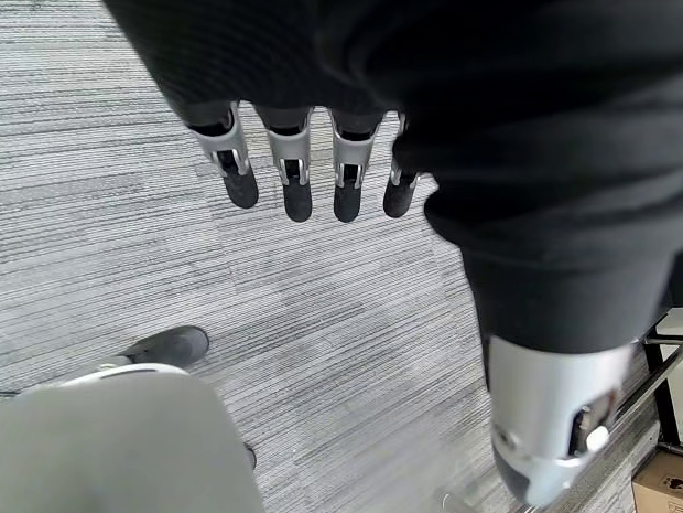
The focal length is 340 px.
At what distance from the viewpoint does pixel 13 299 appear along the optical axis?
44.7cm

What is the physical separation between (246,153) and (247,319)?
450mm

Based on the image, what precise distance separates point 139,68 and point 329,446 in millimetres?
675

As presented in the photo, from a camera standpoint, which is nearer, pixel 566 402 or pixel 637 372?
pixel 566 402

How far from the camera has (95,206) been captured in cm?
49.1

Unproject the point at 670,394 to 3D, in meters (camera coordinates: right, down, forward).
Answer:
(1.026, 0.430, 1.030)

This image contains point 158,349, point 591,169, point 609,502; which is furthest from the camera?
point 609,502

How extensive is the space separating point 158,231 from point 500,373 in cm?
54.3

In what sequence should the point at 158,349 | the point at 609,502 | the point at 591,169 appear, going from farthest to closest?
1. the point at 609,502
2. the point at 158,349
3. the point at 591,169

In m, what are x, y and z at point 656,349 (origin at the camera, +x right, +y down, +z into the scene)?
(0.955, 0.282, 1.015)

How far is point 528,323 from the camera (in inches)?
2.51

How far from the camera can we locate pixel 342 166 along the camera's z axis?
0.554 ft

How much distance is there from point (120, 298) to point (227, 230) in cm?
17.7

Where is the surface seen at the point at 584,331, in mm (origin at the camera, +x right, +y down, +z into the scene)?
(43, 13, 59)

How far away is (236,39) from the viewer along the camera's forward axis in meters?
0.065

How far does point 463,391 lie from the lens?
28.86 inches

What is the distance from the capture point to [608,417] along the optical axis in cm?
7.0

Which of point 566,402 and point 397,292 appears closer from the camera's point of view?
point 566,402

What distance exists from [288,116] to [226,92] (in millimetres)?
39

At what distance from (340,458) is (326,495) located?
6.5 centimetres

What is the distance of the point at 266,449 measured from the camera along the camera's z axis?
55.3cm

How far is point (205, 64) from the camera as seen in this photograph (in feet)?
0.235

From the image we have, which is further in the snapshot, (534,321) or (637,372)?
(637,372)
